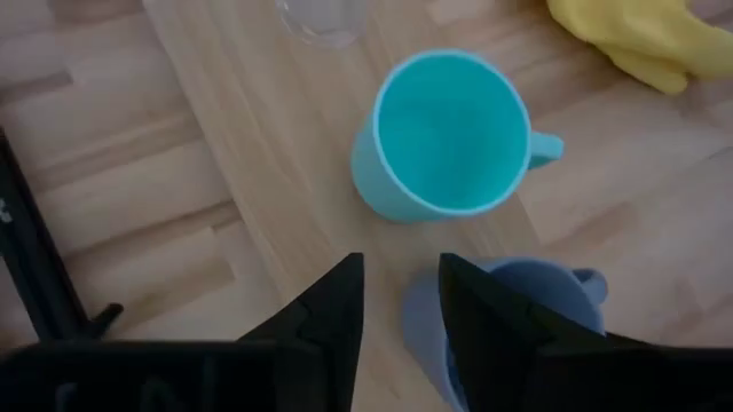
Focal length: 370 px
depth of the point at (438, 395)
Answer in a sentence. Answer: From the look of it, the point at (438, 395) is 26.7 centimeters from the camera.
What's the camera's distance to the point at (289, 324)? Answer in a sentence. Answer: From the viewpoint of this photo, the point at (289, 324) is 6.5 centimeters away.
What's the distance to the point at (486, 184) from the camera position? Answer in a sentence. Answer: The distance between the lens and the point at (486, 184) is 21.3 centimeters.
What's the z-distance of the point at (714, 276) from the camera? Answer in a sentence. Answer: From the look of it, the point at (714, 276) is 38.1 centimeters from the camera.
How far does the point at (663, 29) lie from the point of view of this shot? Answer in a sentence. Answer: The point at (663, 29) appears at a camera distance of 34.2 centimeters.
Give an estimate of the distance between the point at (486, 184) and the point at (318, 90). Answer in a sentence. Answer: The actual distance between the point at (486, 184) and the point at (318, 90) is close to 13.9 centimeters.
Quick one: depth of the point at (294, 29)? Answer in a sentence. Answer: The range from the camera to the point at (294, 29) is 27.1 centimeters.
Distance from the point at (714, 276) to the point at (663, 29)? Answer in a sentence. Answer: The distance separating the point at (663, 29) and the point at (714, 276) is roughly 25.5 centimeters.
